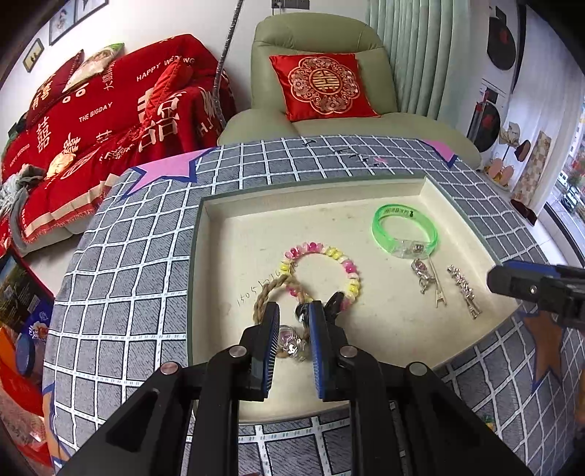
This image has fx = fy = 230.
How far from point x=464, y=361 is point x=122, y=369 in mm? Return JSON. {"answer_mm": 296}
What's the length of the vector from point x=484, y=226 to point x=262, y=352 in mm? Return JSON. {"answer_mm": 353}
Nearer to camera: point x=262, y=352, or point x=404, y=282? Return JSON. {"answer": "point x=262, y=352"}
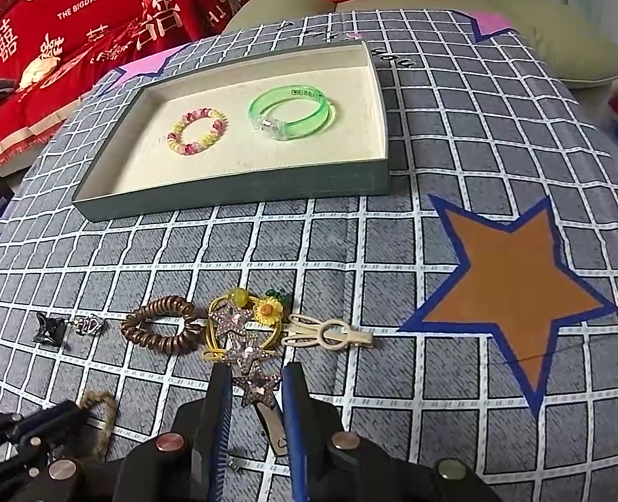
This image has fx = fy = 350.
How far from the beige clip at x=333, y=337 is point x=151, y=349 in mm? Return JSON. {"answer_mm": 119}
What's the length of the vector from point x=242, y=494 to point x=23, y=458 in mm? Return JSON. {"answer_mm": 136}
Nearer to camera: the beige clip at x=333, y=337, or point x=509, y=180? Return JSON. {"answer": "beige clip at x=333, y=337"}
